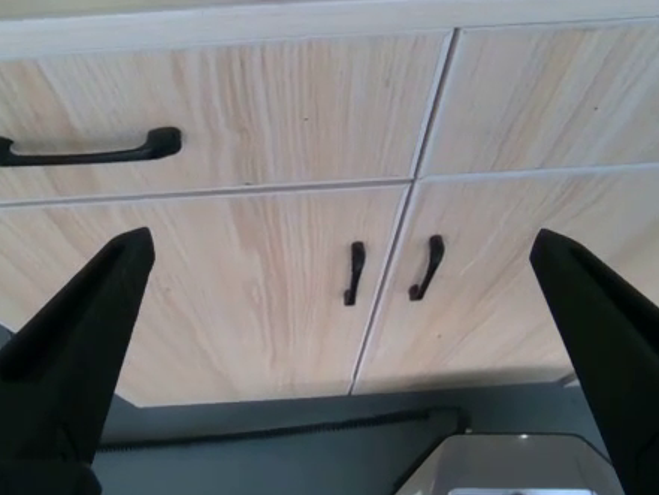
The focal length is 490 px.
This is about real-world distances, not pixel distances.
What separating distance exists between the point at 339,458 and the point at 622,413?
962 mm

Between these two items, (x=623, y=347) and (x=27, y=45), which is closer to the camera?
(x=623, y=347)

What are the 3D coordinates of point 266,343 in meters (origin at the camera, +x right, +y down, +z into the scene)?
(-0.086, 0.130, 0.673)

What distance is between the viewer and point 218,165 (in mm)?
342

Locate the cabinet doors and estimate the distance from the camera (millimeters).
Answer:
(266,284), 515 millimeters

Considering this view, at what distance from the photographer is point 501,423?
1033 millimetres

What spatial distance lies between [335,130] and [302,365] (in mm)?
532

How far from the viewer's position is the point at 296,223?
41.5 centimetres

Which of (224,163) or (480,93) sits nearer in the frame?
(480,93)

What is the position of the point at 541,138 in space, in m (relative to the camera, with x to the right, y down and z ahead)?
(0.144, -0.075, 0.348)

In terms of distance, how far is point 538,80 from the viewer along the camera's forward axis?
11.82 inches

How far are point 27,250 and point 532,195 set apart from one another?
16.80 inches

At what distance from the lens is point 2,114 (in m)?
0.286

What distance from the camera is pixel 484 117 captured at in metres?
0.323

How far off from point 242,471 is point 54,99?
0.854 metres

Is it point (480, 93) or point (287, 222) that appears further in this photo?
point (287, 222)

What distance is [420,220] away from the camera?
429 mm

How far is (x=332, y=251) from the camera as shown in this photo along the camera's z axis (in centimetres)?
46.3
